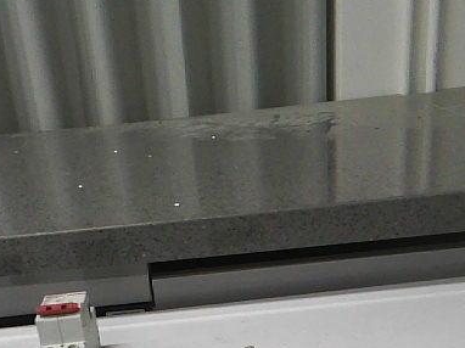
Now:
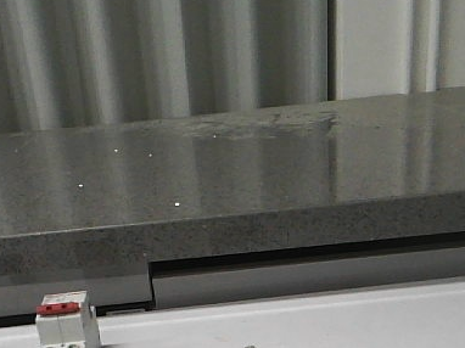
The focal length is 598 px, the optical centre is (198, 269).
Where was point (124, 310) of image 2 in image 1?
[124, 311]
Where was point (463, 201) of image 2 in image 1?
[461, 201]
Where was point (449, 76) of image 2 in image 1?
[448, 77]
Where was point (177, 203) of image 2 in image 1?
[176, 204]
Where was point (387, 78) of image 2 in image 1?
[386, 79]
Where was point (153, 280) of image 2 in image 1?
[153, 281]
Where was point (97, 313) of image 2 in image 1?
[97, 313]
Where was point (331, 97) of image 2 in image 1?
[330, 98]
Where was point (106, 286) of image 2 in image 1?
[105, 287]
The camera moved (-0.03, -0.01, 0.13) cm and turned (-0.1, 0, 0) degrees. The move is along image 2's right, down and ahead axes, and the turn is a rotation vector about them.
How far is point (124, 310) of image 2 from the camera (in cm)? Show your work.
Same point in image 1: (124, 311)
Lens distortion: small
Without the rotation = (124, 311) rotated by (0.1, 0, 0) degrees = (124, 310)
Shift in x = 124 − 124 = 0 px, too small to triangulate
Depth by eye ≈ 61.0 cm
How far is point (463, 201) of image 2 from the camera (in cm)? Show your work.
Same point in image 1: (461, 201)
Lens distortion: small
Without the rotation = (461, 201) rotated by (0.1, 0, 0) degrees = (461, 200)
Shift in x = 461 − 463 = -2 px, too small to triangulate
Depth by eye ≈ 56.4 cm
